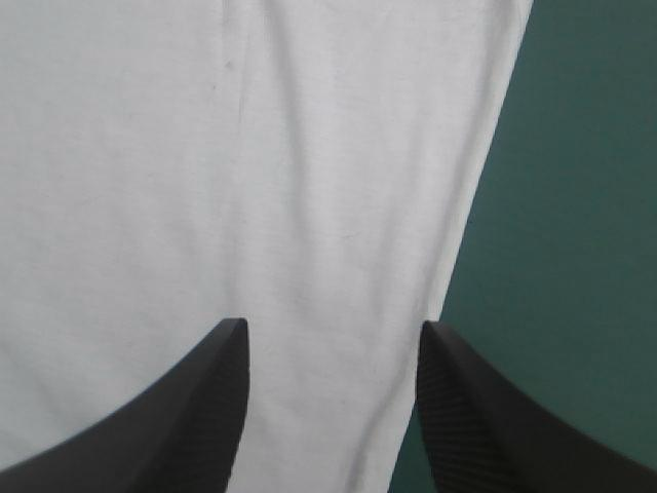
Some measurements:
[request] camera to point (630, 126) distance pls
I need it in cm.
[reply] The camera is 25.1 cm from point (630, 126).
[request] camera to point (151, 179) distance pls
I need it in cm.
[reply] The camera is 26.9 cm from point (151, 179).
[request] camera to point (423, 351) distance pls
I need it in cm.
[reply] The camera is 11.3 cm from point (423, 351).
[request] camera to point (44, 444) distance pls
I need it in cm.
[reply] The camera is 25.0 cm from point (44, 444).
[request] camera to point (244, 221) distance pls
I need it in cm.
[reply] The camera is 26.0 cm from point (244, 221).
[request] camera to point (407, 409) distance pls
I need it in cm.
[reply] The camera is 24.2 cm from point (407, 409).
